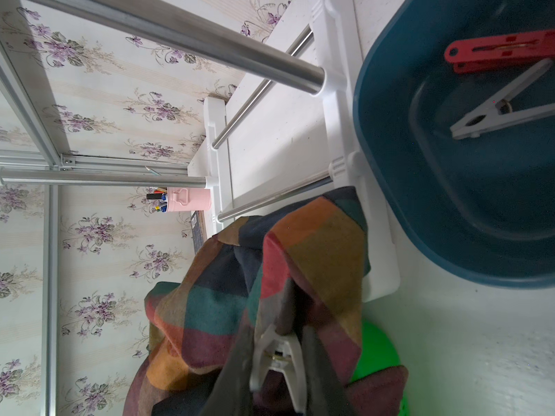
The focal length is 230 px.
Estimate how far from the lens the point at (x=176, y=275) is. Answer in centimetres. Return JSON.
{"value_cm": 85.0}

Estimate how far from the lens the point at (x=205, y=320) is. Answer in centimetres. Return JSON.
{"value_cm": 18.6}

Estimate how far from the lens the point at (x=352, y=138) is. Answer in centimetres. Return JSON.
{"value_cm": 22.2}

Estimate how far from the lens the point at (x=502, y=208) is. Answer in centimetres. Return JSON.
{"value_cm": 15.9}

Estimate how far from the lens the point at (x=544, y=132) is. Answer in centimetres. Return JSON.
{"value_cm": 14.3}

